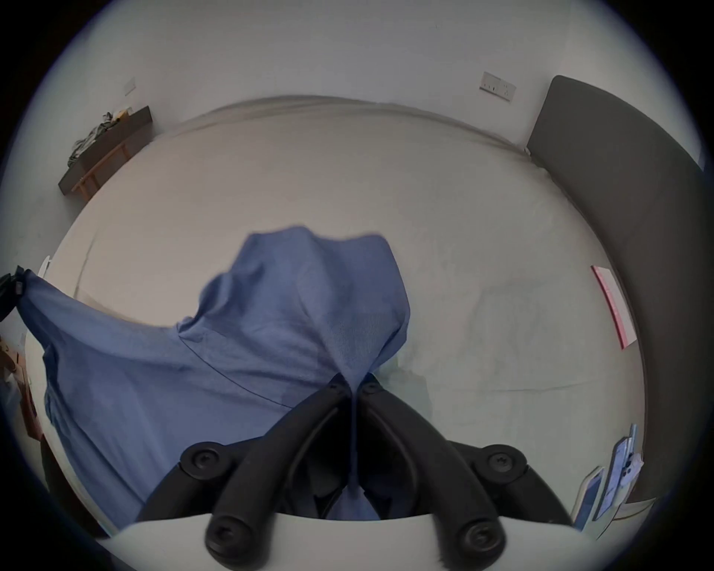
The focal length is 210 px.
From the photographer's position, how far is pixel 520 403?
0.496 feet

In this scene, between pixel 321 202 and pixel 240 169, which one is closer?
pixel 321 202

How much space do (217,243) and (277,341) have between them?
0.540 ft

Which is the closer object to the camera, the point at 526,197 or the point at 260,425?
the point at 260,425

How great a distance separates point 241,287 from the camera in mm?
181

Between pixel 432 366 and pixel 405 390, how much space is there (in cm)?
3.3

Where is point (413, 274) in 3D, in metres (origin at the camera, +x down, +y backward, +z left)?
(-0.013, -0.223, -0.061)

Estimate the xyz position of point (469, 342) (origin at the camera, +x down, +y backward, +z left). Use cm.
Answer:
(5.6, -18.5, -11.1)

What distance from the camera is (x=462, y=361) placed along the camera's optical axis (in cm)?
17.5

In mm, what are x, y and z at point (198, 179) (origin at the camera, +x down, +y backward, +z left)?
(-215, -311, 320)

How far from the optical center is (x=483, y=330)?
192mm

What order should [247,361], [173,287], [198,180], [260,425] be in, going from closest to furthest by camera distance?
1. [260,425]
2. [247,361]
3. [173,287]
4. [198,180]

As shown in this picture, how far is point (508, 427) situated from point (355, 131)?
2.087 feet

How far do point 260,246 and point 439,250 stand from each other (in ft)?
0.69

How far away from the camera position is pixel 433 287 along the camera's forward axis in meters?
0.22

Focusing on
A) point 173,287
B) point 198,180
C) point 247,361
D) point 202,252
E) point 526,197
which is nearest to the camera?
point 247,361

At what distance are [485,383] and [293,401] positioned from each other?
171 millimetres

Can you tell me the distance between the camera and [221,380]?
5.59 inches

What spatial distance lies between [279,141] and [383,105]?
598mm

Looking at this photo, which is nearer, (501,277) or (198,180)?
(501,277)

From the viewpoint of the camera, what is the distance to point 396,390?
0.16 metres

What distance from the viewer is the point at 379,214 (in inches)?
10.58

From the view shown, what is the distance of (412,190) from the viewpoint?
30.9 centimetres
